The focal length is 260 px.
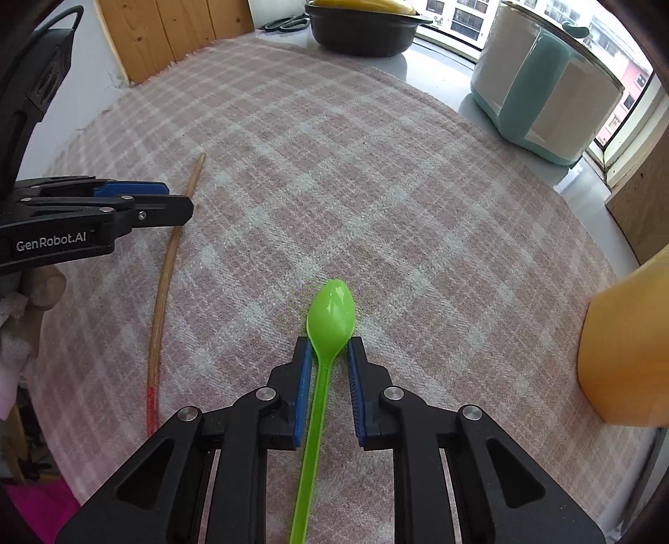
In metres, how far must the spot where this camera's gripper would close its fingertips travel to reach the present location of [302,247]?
0.059

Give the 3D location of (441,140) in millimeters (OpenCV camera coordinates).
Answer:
(95, -117, 181)

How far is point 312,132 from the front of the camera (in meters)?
0.182

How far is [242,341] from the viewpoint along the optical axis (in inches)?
5.06

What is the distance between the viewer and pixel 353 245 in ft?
0.484

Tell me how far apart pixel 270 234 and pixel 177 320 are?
3.02 inches

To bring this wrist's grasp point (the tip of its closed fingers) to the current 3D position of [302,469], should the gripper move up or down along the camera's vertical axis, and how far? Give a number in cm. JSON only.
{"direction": "down", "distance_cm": 5.8}

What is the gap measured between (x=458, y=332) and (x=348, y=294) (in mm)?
67

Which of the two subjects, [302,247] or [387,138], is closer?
[302,247]

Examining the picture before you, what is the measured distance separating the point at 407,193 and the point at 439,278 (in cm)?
6.1

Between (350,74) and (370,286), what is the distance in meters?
0.247

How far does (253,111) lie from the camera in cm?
19.6

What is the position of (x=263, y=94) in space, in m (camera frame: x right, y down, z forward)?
(-0.067, -0.187, 0.207)

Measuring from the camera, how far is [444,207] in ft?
0.518

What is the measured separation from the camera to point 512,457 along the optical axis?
46 mm

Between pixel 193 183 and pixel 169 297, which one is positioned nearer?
pixel 169 297

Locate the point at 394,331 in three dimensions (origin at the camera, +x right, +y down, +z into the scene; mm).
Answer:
(34, 28, 131)

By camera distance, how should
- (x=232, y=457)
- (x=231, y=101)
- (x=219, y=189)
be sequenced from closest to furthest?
(x=232, y=457) < (x=219, y=189) < (x=231, y=101)

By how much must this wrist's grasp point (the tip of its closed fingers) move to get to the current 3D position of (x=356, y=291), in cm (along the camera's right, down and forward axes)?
(1.3, -2.9, 0.9)

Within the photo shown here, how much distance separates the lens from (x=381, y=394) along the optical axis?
79 millimetres

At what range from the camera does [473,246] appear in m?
0.148

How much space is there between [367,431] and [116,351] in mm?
163

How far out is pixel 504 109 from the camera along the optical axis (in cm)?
14.8

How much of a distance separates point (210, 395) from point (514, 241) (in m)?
0.219

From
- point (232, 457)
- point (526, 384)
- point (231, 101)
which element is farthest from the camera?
point (231, 101)

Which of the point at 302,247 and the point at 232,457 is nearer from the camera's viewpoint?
the point at 232,457

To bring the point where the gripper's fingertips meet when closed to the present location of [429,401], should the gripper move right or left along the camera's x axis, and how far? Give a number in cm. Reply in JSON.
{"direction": "right", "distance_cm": 5.2}
